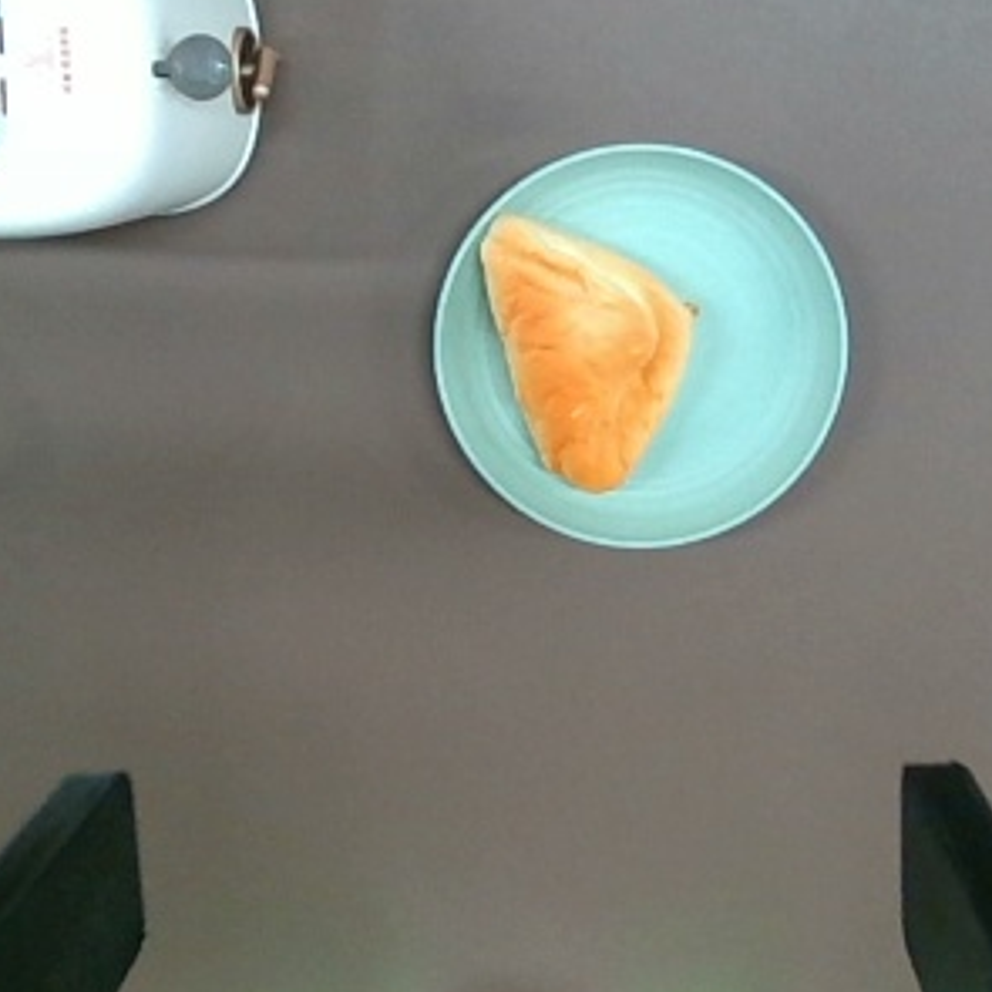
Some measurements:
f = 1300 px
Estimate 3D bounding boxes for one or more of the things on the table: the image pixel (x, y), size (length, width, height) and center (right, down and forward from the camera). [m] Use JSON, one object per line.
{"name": "light green plate", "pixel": [765, 385], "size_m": [0.196, 0.192, 0.015], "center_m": [0.073, -0.072, 0.631]}

